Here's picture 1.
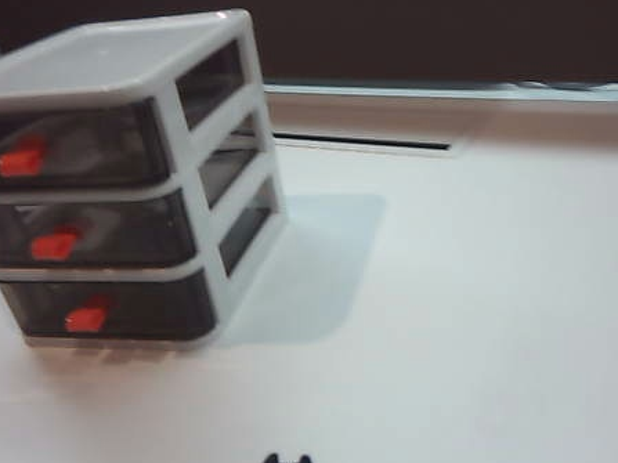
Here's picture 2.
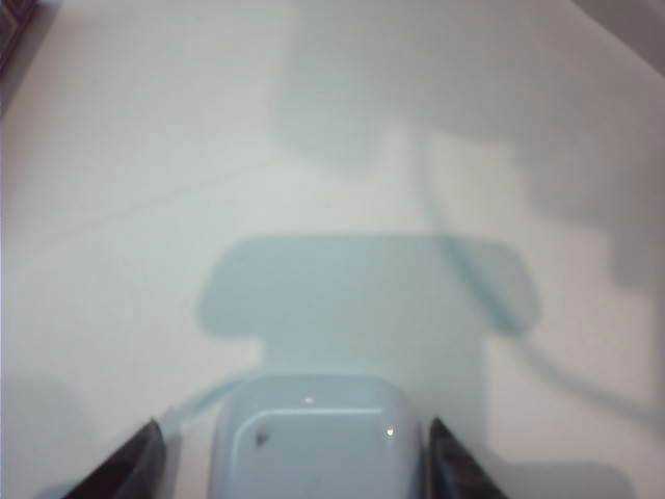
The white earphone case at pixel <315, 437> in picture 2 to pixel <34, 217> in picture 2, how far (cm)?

About 9.0 centimeters.

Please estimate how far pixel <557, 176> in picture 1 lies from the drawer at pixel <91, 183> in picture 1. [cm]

About 33.8 centimeters.

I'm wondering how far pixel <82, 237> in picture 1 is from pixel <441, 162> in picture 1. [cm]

About 30.5 centimeters.

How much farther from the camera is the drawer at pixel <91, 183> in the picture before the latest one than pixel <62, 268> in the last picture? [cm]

20.3 centimeters.

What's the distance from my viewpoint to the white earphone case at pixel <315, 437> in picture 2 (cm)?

About 9.7 centimeters.

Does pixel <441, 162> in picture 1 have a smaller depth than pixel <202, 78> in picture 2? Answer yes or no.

No.

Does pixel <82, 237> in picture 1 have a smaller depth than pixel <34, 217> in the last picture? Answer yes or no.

No.

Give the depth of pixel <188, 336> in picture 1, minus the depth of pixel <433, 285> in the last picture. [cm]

23.8 centimeters.

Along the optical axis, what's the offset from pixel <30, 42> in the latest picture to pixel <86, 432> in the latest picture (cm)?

About -3.0 centimeters.

